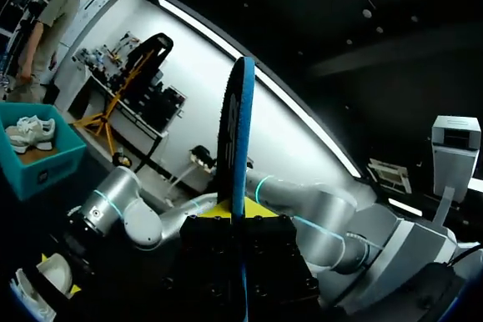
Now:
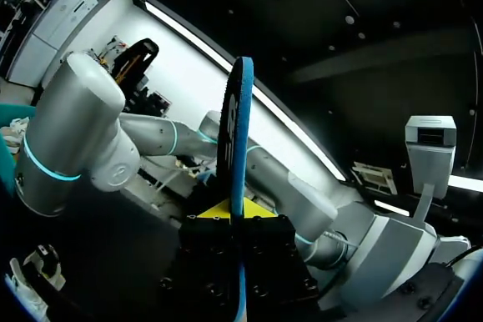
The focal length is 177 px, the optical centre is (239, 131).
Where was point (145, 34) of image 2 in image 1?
[159, 29]
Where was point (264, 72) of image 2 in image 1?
[280, 66]
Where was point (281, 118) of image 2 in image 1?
[297, 112]
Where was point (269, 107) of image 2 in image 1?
[285, 101]
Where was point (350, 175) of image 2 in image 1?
[366, 172]
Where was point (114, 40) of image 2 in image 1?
[127, 36]
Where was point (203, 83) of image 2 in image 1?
[220, 76]
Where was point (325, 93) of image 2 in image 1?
[342, 87]
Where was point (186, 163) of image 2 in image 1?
[201, 157]
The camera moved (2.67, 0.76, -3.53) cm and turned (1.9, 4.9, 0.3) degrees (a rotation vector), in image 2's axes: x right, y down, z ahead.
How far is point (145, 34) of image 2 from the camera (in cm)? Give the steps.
In image 1: (159, 29)
Lens distortion: too large to triangulate
Estimated depth ~ 263.2 cm
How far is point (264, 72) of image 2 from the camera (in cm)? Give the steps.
In image 1: (280, 66)
Lens distortion: too large to triangulate
Estimated depth ~ 308.6 cm
